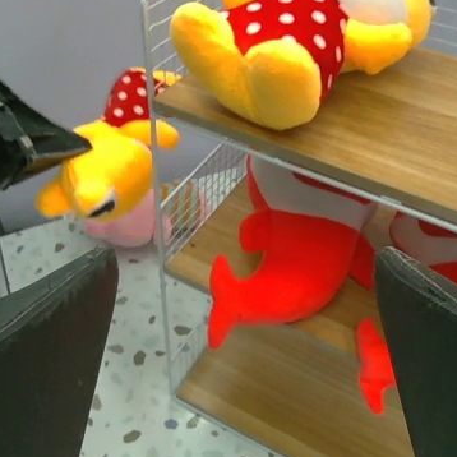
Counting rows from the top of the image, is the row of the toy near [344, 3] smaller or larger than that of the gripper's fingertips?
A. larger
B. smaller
B. smaller
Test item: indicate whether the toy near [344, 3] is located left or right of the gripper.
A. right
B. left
A. right
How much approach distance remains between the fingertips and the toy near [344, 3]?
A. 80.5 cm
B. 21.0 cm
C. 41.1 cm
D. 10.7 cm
B. 21.0 cm
